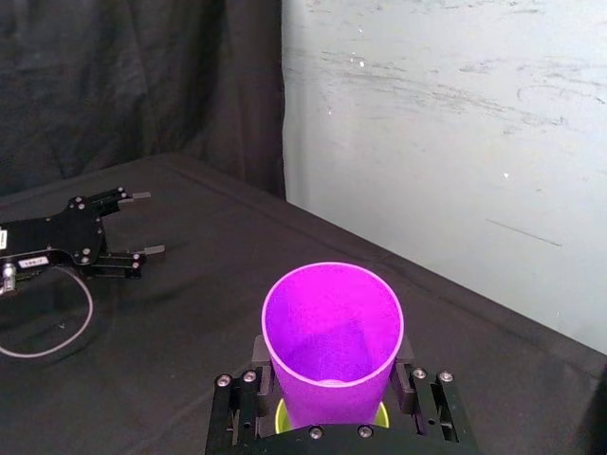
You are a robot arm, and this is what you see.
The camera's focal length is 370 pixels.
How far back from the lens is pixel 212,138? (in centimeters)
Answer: About 87.2cm.
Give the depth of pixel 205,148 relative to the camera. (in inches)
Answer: It's 34.4in away.
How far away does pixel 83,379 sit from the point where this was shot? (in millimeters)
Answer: I'd say 341mm.
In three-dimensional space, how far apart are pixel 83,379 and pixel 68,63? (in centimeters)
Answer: I get 56.6cm.
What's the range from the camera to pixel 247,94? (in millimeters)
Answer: About 820mm from the camera.
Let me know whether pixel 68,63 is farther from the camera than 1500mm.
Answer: No
